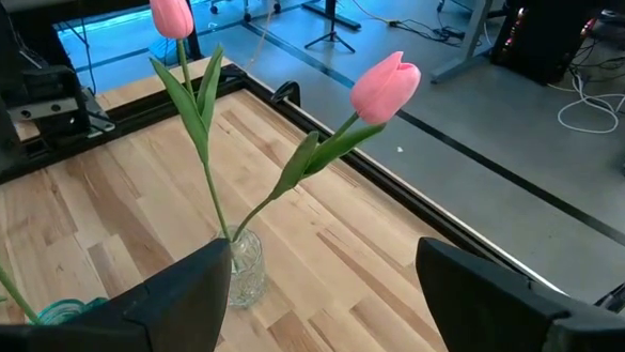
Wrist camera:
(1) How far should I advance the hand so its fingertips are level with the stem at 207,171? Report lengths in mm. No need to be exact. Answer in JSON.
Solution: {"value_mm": 231}
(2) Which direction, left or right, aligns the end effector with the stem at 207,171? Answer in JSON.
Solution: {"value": "left"}
